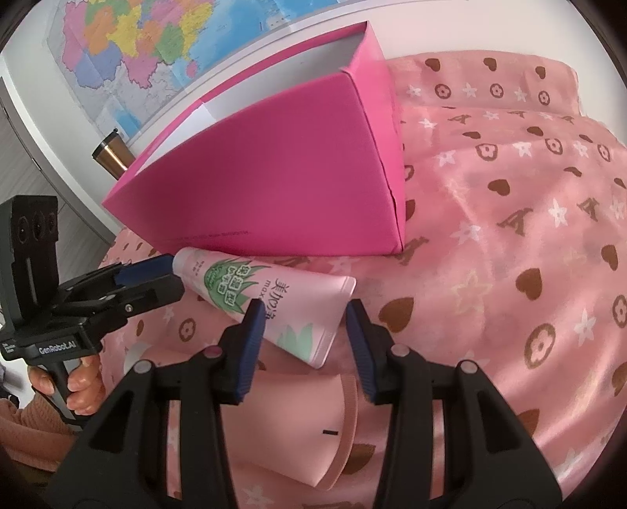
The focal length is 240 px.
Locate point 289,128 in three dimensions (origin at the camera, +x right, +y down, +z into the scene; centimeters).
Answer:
(-0.6, -4.5, 8.4)

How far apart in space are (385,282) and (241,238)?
0.10 metres

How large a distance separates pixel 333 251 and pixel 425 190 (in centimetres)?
8.0

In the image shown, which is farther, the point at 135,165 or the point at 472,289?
the point at 135,165

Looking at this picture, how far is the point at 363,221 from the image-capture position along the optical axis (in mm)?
121

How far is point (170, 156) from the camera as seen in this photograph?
111 millimetres

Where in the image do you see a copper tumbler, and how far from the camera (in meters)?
(112,154), 0.378 meters

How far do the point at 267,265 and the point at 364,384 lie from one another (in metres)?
0.10

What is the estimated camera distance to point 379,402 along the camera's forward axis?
66 mm

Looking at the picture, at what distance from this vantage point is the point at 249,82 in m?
0.28

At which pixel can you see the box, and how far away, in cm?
[274,176], 11.0 cm

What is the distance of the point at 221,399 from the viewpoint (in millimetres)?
66

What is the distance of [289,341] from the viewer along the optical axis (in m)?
0.12

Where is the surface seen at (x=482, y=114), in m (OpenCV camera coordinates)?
(0.193, -0.143, 0.178)

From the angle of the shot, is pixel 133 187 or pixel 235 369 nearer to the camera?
pixel 235 369

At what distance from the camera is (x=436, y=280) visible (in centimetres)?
11.4

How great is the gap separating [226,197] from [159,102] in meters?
0.47

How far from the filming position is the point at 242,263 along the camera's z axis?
0.519ft
